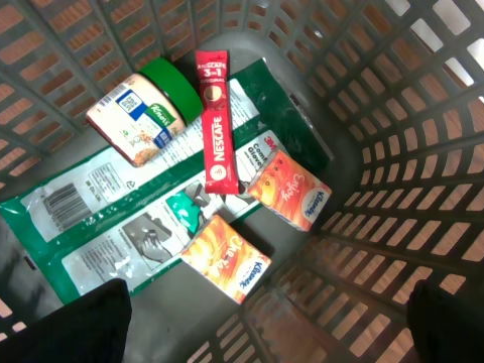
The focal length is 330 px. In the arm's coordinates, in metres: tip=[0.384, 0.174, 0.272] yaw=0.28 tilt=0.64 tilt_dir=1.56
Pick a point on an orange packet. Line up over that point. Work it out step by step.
Orange packet: pixel (220, 255)
Spot straight below the gripper: (216, 251)
Error right in the picture ≈ 0.004 m
Error up in the picture ≈ -0.003 m
Picture right, in the arm's axes = (cos(yaw), sin(yaw)) = (cos(0.28), sin(0.28)) = (0.961, 0.276)
Picture up, in the arm's axes = (-sin(yaw), cos(yaw)) = (-0.276, 0.961)
Move = error right * picture right + error up * picture up = 0.004 * (0.961, 0.276) + (-0.003) * (-0.276, 0.961) = (0.005, -0.002) m
Goal = tip + move = (0.384, 0.174) + (0.005, -0.002) = (0.389, 0.172) m
Distance to move = sqrt(0.005^2 + (-0.002)^2) = 0.005 m
Lined up before the move (within 0.02 m)? 0.005 < 0.02, so yes
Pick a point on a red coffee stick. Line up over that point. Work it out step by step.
Red coffee stick: pixel (222, 180)
Spot straight below the gripper: (216, 251)
Error right in the picture ≈ 0.005 m
Error up in the picture ≈ 0.068 m
Picture right, in the arm's axes = (cos(yaw), sin(yaw)) = (cos(0.28), sin(0.28)) = (0.961, 0.276)
Picture up, in the arm's axes = (-sin(yaw), cos(yaw)) = (-0.276, 0.961)
Move = error right * picture right + error up * picture up = 0.005 * (0.961, 0.276) + 0.068 * (-0.276, 0.961) = (-0.014, 0.067) m
Goal = tip + move = (0.384, 0.174) + (-0.014, 0.067) = (0.370, 0.241) m
Distance to move = sqrt((-0.014)^2 + 0.067^2) = 0.068 m
Lined up before the move (within 0.02 m)? 0.068 >= 0.02, so no
